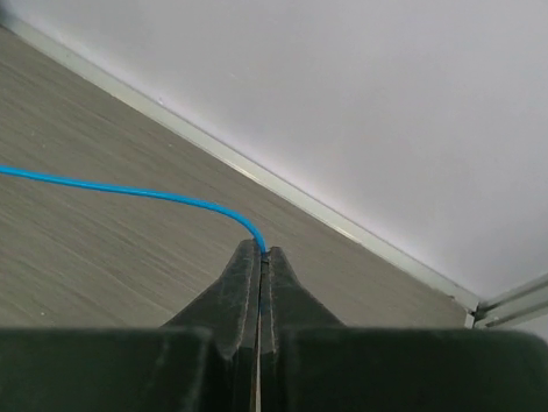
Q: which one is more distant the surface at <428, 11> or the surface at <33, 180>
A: It would be the surface at <33, 180>.
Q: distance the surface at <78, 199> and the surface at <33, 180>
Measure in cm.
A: Looks like 5.4 cm.
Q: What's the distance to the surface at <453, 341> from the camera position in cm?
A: It's roughly 3.5 cm from the lens.
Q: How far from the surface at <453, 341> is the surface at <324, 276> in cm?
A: Around 52.7 cm.
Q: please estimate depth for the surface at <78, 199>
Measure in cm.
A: The surface at <78, 199> sits about 50.8 cm away.
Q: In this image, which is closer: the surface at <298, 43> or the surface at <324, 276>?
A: The surface at <298, 43>.
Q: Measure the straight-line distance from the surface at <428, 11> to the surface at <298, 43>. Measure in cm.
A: About 13.2 cm apart.
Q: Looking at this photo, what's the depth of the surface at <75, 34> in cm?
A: It's roughly 60.2 cm from the lens.
